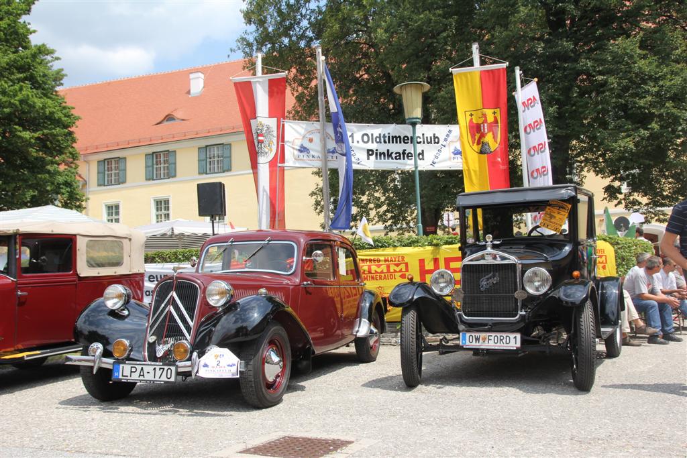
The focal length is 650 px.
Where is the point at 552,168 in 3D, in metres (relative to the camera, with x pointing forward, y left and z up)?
(18.88, -6.11, 1.77)

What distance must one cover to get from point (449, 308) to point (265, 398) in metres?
2.44

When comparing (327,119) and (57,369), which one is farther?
(327,119)

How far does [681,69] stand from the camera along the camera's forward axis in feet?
54.8

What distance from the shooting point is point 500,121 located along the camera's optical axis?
497 inches

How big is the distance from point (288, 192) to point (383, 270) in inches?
1038

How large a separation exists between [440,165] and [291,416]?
8.51 meters

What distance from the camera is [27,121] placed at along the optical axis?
928 inches

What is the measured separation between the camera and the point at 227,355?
5816 mm

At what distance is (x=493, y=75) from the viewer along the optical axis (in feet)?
41.9

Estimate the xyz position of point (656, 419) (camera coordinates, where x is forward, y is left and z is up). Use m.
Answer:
(5.38, -2.61, -1.59)

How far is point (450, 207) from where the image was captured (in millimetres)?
20312

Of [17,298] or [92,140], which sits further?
[92,140]

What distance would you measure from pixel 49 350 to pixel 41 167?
731 inches

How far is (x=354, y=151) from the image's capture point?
42.5ft

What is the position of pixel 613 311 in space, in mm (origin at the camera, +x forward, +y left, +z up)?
(8258, -3457, -1056)

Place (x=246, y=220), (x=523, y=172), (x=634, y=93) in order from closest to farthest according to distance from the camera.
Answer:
(x=523, y=172) → (x=634, y=93) → (x=246, y=220)

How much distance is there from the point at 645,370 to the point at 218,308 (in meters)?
5.20

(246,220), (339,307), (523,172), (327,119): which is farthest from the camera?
(246,220)

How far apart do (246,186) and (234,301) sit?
1318 inches

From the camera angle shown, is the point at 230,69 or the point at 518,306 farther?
the point at 230,69

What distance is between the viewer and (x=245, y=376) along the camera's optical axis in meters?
5.95

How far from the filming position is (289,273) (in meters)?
7.31
